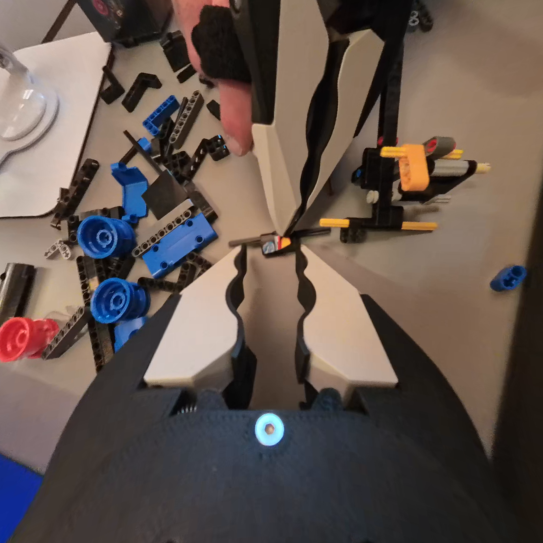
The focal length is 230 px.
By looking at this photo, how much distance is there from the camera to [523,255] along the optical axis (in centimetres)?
12.9

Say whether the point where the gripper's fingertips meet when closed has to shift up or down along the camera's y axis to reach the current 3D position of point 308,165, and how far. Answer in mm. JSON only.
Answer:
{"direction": "up", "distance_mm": 44}

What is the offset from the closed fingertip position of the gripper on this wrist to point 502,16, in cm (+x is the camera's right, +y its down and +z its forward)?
(16.8, -17.0, 1.4)

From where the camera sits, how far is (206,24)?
0.09m

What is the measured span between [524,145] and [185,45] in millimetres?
295

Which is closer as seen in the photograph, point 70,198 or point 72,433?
point 72,433

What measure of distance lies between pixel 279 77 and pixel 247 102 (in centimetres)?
2.7

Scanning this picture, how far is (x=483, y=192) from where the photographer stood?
141 millimetres

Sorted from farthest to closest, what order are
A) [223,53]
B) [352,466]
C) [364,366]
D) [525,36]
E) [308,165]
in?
[525,36] → [308,165] → [223,53] → [364,366] → [352,466]

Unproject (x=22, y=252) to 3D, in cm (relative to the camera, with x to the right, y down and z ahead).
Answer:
(-22.8, -1.8, 20.8)

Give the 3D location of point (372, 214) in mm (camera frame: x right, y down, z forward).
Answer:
(62, -35, 141)

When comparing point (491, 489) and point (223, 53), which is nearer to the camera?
point (491, 489)

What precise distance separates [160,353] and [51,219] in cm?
23.3

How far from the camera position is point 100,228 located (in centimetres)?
17.3

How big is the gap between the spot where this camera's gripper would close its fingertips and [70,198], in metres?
0.19

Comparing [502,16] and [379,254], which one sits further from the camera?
[502,16]

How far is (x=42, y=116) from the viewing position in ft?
0.77

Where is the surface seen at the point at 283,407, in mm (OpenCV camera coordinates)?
(7, 81, 136)

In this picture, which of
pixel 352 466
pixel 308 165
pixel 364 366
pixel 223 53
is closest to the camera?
pixel 352 466

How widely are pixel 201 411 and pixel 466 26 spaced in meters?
0.29

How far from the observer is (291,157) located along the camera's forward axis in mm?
110

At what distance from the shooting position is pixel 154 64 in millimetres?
232

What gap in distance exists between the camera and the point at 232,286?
0.10 metres

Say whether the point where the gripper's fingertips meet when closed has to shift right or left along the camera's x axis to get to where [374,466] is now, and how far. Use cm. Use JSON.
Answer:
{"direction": "right", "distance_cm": 2.0}

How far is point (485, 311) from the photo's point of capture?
12.7 centimetres

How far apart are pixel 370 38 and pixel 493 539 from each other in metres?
0.16

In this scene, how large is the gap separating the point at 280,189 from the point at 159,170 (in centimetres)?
12.9
